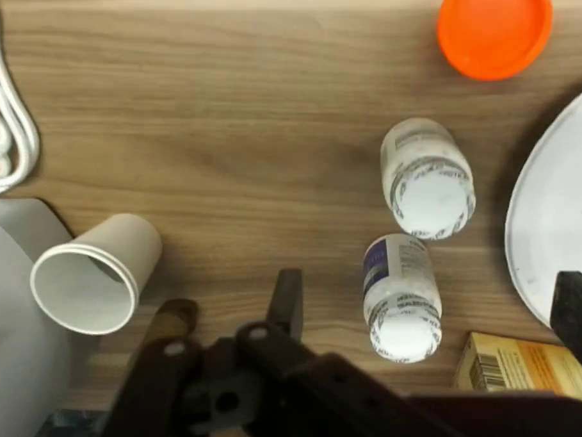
The silver-capped bottle at pixel 404,296 and the spot at pixel 490,31 differ in depth, and the closer of them is the spot at pixel 490,31.
The spot at pixel 36,116 and the spot at pixel 432,218 differ in depth, and the closer of them is the spot at pixel 432,218.
The spot at pixel 433,289 and the spot at pixel 536,332 differ in depth, and the closer of them is the spot at pixel 433,289.
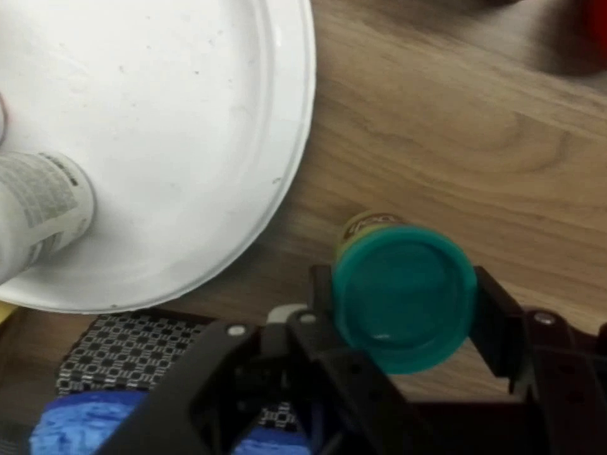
The flat white plate at pixel 185,158 and the spot at pixel 258,375 differ in depth, and the closer of them is the spot at pixel 258,375.
The small yellow-green plastic tub at pixel 404,309 and the spot at pixel 514,385 differ in depth, and the closer of them is the spot at pixel 514,385.
